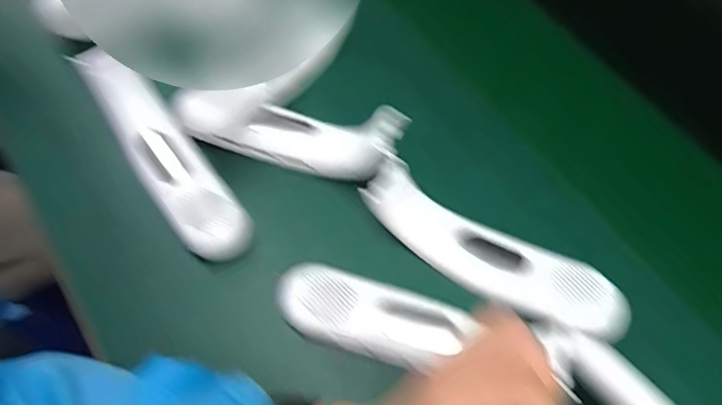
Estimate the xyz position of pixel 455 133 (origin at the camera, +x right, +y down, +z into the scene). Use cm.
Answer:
(14.2, -10.5, 79.5)

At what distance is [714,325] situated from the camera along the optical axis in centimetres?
75.6

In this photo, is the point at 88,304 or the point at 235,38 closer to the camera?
the point at 235,38

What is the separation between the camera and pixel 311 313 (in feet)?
1.256

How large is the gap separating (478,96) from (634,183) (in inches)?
11.02

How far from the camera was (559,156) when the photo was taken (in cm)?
82.0

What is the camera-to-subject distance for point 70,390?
12.21 inches

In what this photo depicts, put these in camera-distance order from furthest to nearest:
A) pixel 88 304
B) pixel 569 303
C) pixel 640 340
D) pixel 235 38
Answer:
pixel 640 340, pixel 88 304, pixel 235 38, pixel 569 303

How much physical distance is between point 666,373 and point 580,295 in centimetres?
51.2

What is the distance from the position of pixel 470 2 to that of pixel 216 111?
16.50 inches

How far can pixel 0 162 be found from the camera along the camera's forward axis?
733mm

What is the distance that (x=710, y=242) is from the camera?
0.774 meters

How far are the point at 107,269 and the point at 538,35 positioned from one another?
0.677 metres

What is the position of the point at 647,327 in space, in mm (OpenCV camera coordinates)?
(434, 190, 802)

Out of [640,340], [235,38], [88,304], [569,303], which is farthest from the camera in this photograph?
[640,340]

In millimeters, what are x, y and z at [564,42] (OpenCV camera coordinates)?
(289, -228, 748)

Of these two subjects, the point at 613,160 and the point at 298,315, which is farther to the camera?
the point at 613,160

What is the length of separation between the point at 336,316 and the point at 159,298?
0.455 meters

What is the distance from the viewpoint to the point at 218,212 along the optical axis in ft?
1.345

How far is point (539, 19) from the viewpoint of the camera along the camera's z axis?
0.729 metres

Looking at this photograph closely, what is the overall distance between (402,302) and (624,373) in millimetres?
150

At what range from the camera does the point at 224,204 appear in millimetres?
418

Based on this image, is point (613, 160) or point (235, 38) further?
point (613, 160)
